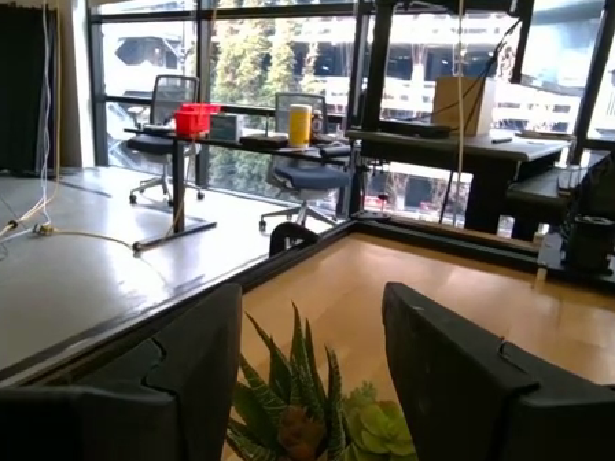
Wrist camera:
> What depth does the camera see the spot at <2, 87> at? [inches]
Estimated at 141 inches.
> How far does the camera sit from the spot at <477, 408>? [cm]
Its depth is about 7 centimeters.
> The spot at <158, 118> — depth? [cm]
That's 338 centimeters.
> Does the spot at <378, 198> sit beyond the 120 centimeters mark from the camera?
yep
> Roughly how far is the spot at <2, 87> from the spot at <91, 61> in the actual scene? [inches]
~31 inches
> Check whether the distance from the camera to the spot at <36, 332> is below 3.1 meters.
yep
